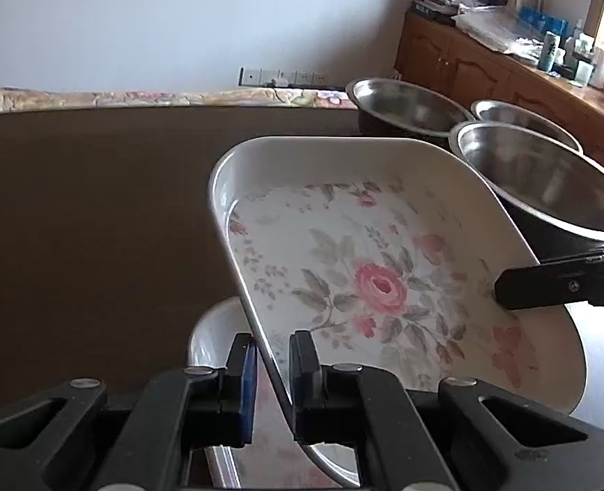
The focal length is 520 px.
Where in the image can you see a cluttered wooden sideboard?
[549,84]

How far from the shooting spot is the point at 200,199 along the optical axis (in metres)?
0.348

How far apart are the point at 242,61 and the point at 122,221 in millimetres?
1954

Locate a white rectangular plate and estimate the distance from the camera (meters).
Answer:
[364, 272], 0.193 meters

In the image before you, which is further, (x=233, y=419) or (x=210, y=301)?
(x=210, y=301)

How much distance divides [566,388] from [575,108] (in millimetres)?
1515

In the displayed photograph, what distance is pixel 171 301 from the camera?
26.7 cm

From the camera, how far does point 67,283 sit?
0.261m

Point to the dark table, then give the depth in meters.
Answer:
[51,230], 0.291 meters

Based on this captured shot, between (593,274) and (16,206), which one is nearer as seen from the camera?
(593,274)

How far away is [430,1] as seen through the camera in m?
2.054

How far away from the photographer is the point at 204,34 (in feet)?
6.509

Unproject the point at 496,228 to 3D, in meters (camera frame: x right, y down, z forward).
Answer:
(0.086, -0.007, 0.219)

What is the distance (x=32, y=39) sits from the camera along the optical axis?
5.721 feet

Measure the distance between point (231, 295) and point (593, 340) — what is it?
0.785 ft

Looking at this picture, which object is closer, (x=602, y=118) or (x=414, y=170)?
(x=414, y=170)

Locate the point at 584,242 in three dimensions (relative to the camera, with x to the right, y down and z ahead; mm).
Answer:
(189, 0, 310)

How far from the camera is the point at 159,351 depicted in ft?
0.785

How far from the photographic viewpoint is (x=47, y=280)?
259 mm

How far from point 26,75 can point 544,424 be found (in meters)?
2.216

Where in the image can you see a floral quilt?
(134, 99)
